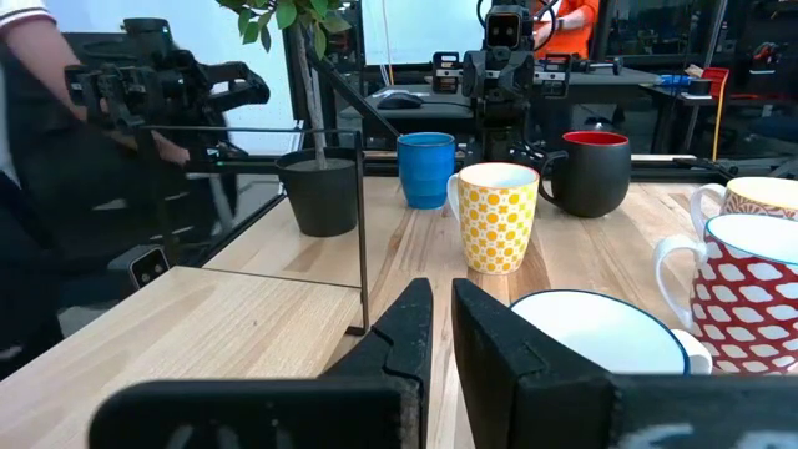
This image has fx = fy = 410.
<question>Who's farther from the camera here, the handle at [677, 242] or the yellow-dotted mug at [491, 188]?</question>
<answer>The yellow-dotted mug is deeper.</answer>
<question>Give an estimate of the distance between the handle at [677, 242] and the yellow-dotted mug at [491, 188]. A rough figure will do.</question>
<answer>approx 160 mm</answer>
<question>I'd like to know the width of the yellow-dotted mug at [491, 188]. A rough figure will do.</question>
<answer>Looks like 78 mm.</answer>
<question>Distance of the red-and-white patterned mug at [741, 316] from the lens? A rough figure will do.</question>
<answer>It's roughly 283 mm from the lens.</answer>
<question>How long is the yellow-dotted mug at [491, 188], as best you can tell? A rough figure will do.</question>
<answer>It's about 124 mm long.</answer>
